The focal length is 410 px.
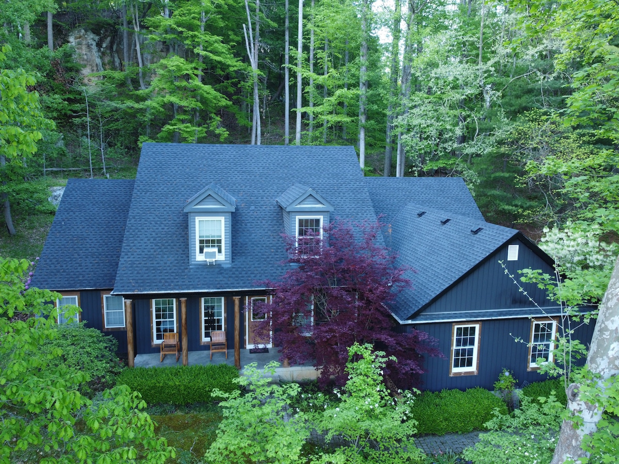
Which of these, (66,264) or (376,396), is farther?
(66,264)

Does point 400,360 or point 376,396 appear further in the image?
point 400,360

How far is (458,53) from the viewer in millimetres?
28422

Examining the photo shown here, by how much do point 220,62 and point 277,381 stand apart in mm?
28669

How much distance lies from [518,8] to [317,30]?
20246mm

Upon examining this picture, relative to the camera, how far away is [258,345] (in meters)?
14.7

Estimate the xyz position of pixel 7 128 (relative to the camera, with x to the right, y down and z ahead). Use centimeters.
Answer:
(-376, -130, 516)

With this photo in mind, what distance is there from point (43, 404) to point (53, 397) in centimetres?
104

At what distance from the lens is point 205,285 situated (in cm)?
1377

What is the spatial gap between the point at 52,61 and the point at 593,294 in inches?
1402

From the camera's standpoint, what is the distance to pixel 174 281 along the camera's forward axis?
13.7 metres

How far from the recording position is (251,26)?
109 ft

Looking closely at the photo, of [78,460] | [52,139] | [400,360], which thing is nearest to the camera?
[78,460]

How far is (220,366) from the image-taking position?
41.5 feet

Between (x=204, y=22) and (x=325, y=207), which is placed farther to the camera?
(x=204, y=22)

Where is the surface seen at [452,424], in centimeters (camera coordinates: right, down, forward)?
(382, 513, 1105)

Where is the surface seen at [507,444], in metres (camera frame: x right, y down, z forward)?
(3.98, 4.27, 8.30)

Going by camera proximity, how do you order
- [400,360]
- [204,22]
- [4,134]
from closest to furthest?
1. [4,134]
2. [400,360]
3. [204,22]

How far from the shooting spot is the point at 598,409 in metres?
6.75

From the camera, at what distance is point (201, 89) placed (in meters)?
27.9

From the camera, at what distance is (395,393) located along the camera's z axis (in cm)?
1096

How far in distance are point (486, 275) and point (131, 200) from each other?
1256cm

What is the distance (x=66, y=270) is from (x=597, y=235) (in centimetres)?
2020
